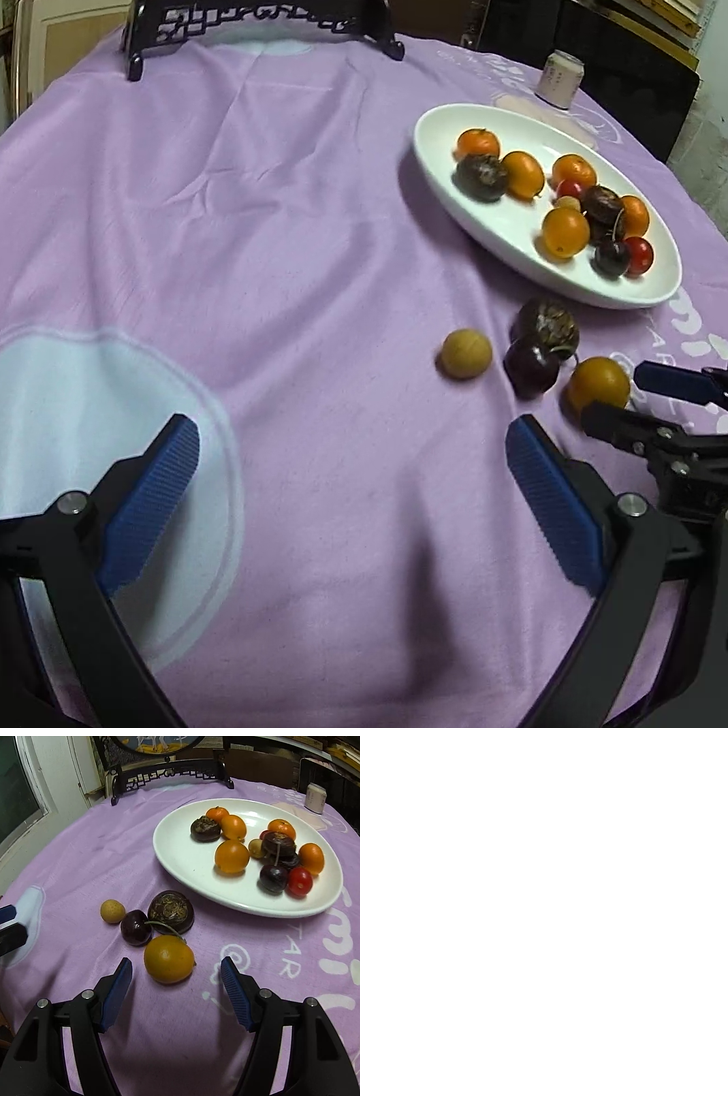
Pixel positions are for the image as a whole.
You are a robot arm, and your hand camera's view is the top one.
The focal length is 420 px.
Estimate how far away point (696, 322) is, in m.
0.278
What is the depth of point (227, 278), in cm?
21.2
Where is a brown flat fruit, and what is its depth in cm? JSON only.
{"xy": [547, 323], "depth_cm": 21.1}
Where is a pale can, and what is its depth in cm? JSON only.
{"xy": [559, 78], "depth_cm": 53.3}
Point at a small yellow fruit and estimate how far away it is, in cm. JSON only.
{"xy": [465, 354], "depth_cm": 19.4}
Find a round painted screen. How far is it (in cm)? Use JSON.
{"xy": [276, 17], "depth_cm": 48.2}
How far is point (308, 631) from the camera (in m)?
0.114
